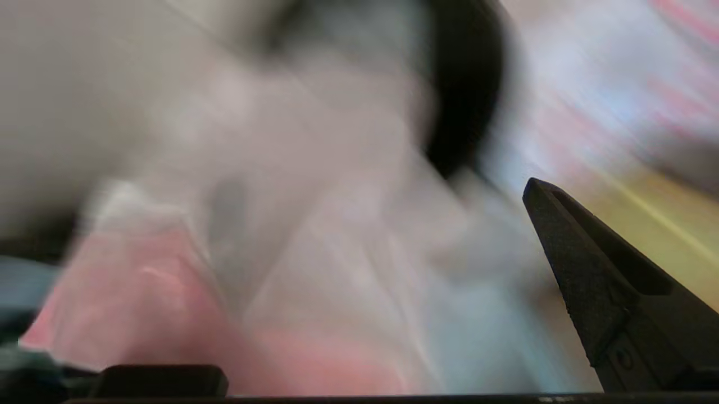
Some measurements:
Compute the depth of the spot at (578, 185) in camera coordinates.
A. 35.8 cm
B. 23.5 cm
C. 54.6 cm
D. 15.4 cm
C.
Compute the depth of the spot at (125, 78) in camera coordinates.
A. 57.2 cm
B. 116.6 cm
A.
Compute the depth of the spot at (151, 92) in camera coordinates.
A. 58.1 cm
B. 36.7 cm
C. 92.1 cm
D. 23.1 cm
A.
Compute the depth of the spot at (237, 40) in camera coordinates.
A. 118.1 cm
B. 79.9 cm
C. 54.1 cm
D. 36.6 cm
C.
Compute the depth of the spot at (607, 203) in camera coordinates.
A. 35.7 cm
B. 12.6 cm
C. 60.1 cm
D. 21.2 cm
C.
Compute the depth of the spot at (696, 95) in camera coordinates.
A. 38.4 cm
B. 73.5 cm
A.
